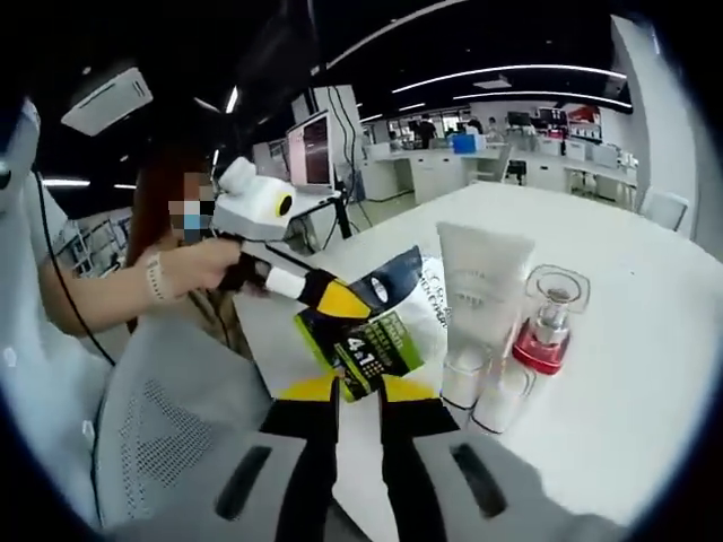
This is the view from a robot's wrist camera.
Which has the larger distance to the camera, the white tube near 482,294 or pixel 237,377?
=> pixel 237,377
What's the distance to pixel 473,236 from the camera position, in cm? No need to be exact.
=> 12
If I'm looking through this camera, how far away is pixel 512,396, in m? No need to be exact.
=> 0.10
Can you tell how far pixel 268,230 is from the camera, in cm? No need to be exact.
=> 22
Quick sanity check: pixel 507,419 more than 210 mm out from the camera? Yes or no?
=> No
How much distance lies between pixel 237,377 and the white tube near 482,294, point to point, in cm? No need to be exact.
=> 32
